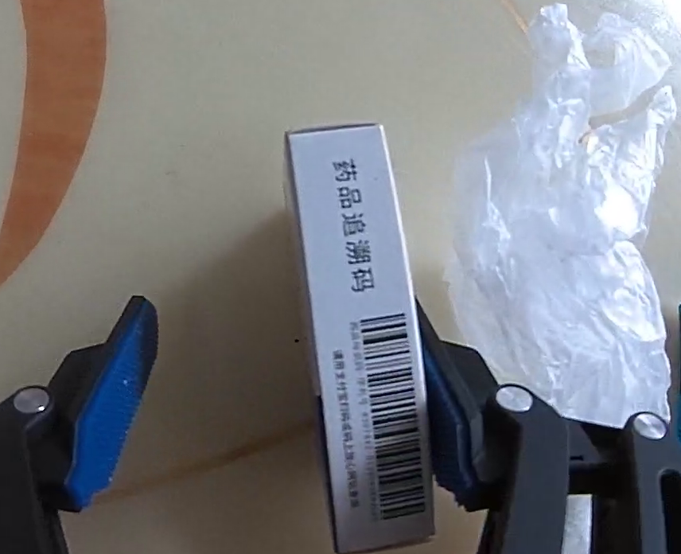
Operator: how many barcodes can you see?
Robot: There is one barcode.
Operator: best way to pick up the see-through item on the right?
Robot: Pinch a raised fold gently, since it's thin and floppy.
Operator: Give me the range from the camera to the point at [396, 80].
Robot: About 15.8 cm.
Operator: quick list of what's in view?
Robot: white box, crumpled clear plastic, black and blue gripper fingers, cream surface
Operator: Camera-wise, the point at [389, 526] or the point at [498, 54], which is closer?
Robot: The point at [389, 526].
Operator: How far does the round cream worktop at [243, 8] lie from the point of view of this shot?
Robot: About 15.6 cm.
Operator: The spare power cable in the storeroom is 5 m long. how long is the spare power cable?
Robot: The spare power cable is 5 m long.
